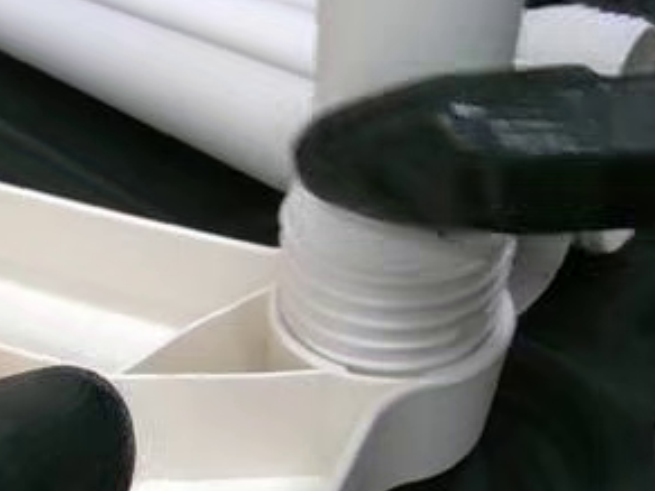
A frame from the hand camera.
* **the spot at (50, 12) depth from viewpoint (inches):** 13.5
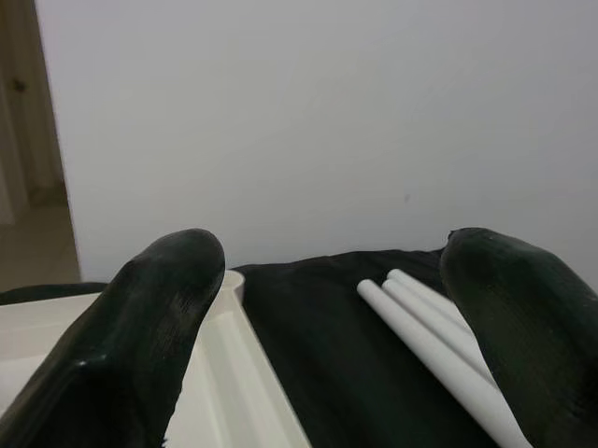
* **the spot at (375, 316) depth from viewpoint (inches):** 19.8
